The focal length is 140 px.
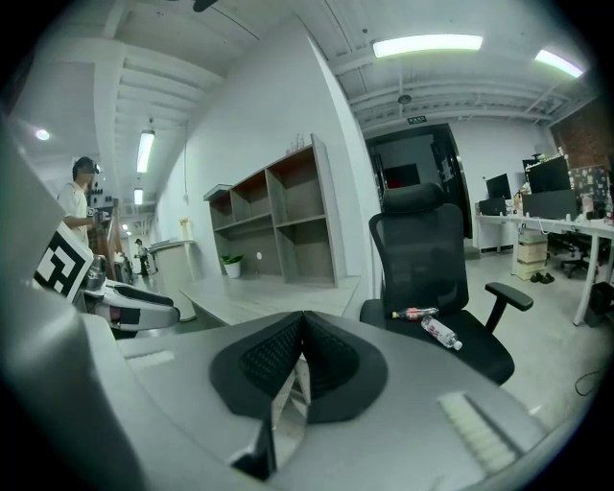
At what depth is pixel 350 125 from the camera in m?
0.761

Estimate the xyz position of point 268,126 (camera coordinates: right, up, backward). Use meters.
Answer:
(-0.213, 0.675, -0.709)

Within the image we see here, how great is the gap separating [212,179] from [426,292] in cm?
171.4

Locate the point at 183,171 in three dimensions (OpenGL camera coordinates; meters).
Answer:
(-1.615, 0.930, -1.494)

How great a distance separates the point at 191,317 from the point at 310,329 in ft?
5.280

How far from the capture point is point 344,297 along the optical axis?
17.55 inches

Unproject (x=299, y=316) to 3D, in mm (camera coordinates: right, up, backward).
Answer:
(-3, -56, -99)

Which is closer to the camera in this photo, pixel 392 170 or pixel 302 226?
pixel 302 226

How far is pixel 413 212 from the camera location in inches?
26.47

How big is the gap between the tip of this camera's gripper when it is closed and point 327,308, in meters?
0.338

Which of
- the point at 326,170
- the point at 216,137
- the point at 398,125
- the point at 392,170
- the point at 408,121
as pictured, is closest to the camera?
the point at 326,170

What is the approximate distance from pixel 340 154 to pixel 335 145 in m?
0.052

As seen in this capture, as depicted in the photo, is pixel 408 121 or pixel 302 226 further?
pixel 408 121

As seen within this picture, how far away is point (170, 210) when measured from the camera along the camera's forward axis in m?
1.972

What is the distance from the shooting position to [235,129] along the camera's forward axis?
860 mm

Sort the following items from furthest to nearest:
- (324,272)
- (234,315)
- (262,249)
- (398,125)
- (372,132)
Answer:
1. (372,132)
2. (398,125)
3. (262,249)
4. (324,272)
5. (234,315)

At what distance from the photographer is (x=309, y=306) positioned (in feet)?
1.420

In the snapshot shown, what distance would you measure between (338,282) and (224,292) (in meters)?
0.536

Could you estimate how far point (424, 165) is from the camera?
236.6 cm

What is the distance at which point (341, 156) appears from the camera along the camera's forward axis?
0.556m

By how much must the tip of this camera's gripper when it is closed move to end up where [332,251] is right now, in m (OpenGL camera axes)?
(0.108, 0.013, -0.411)

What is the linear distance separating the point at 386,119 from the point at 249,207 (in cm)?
289.2

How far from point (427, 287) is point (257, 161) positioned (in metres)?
1.168

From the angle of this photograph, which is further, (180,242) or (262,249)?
(180,242)

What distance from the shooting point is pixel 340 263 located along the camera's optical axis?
0.559m

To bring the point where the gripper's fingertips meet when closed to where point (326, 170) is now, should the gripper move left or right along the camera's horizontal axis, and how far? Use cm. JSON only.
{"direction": "right", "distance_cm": 9.6}

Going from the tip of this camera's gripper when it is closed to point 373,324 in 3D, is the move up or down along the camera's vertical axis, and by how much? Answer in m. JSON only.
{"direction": "down", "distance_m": 0.206}
